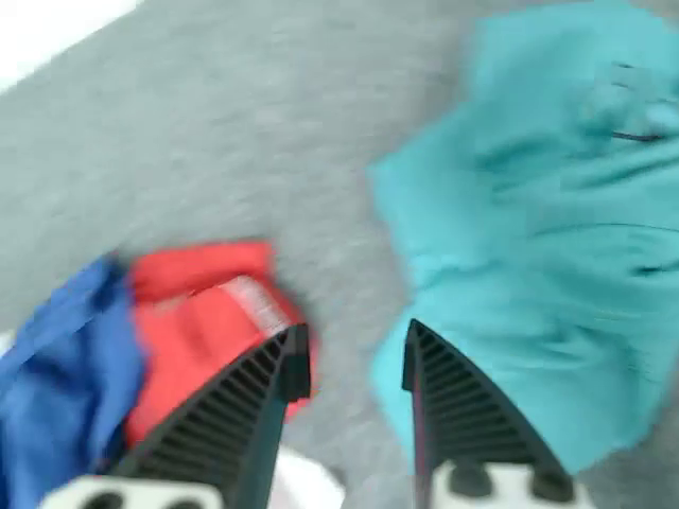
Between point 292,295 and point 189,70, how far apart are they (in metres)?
0.191

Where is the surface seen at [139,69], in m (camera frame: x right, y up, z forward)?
(-0.156, 0.147, 0.378)

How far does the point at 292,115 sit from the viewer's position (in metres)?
0.340

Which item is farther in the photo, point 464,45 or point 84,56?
point 84,56

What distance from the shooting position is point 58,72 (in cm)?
40.0

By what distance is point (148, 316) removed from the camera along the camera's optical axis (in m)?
0.299

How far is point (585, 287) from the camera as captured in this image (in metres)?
0.269

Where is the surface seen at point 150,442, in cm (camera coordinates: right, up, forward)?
(-3.3, -3.3, 8.5)

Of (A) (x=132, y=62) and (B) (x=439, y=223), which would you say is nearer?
(B) (x=439, y=223)

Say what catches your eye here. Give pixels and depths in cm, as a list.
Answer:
- red shirt (201, 308): 29.5 cm

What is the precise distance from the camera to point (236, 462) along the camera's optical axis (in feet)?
0.274

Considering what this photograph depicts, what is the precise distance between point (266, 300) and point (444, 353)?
0.192m

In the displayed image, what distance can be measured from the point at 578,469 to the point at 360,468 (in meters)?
0.125

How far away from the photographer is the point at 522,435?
0.283 feet

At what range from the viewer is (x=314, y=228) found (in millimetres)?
326

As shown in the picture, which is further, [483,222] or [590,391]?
[483,222]

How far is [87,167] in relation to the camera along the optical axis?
38.2cm

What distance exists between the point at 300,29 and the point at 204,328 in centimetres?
22.0
